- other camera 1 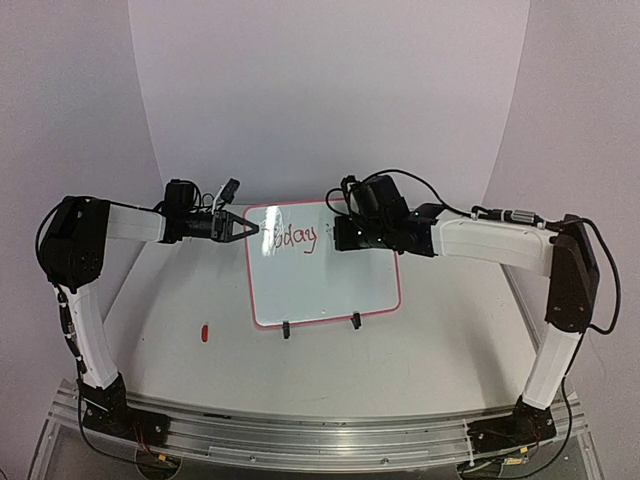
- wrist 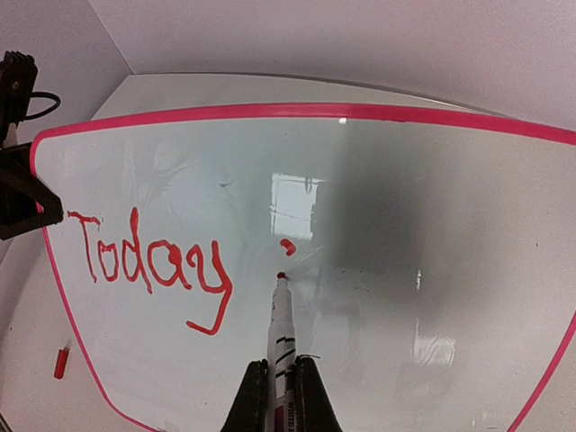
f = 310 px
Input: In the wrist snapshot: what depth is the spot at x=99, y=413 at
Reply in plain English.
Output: About 0.273 m.
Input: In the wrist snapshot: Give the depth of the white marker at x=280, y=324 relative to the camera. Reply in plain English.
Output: Maybe 0.111 m.
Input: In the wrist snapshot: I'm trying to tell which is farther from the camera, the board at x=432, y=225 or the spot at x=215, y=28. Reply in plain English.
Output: That would be the spot at x=215, y=28.
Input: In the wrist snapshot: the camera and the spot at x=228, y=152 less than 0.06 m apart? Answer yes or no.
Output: no
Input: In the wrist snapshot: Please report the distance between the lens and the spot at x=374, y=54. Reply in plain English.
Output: Close to 0.402 m.
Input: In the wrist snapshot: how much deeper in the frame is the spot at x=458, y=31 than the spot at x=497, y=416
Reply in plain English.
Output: It's 0.172 m deeper.
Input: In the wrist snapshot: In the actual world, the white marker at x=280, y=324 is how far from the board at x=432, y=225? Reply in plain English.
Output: About 0.073 m apart.
